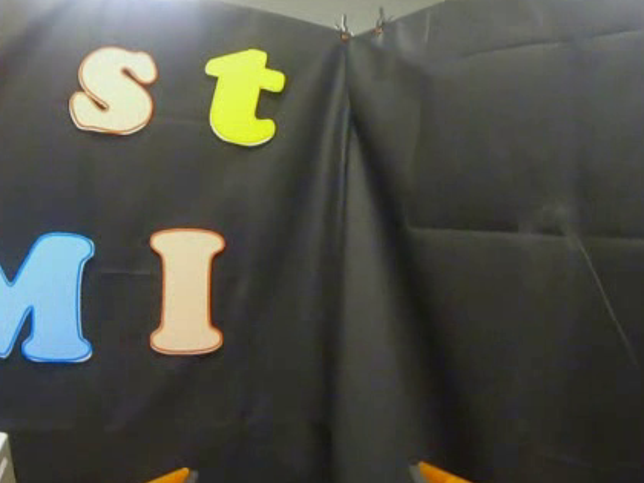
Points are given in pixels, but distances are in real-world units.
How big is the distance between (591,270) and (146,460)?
35.25 inches

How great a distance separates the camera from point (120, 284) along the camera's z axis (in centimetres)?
89.2

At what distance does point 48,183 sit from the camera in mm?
856

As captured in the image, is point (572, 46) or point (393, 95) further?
point (393, 95)

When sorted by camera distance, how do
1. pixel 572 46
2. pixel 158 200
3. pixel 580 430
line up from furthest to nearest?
pixel 158 200 → pixel 572 46 → pixel 580 430

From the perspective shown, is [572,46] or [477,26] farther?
[477,26]

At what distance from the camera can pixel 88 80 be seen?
937mm

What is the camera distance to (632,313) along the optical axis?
1.933 feet

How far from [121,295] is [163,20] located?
2.519 ft

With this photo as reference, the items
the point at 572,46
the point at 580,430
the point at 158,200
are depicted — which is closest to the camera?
the point at 580,430

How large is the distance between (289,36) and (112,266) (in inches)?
33.70

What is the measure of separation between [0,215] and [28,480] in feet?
1.940

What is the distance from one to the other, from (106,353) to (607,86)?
1071mm

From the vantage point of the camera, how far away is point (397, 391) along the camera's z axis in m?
0.858

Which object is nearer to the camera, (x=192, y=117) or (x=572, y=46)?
(x=572, y=46)

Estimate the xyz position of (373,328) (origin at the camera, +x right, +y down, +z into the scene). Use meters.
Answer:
(0.103, 0.195, 0.949)

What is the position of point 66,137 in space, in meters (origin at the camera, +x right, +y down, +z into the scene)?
(-0.521, -0.252, 0.892)

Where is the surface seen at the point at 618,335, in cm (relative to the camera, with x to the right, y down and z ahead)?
(42.5, 14.3, 59.6)

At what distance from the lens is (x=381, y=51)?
1.253 m

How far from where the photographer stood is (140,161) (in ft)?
3.167

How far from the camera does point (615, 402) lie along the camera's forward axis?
568mm

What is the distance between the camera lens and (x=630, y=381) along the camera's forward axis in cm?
56.1

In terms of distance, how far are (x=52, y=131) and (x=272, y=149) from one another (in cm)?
50.9
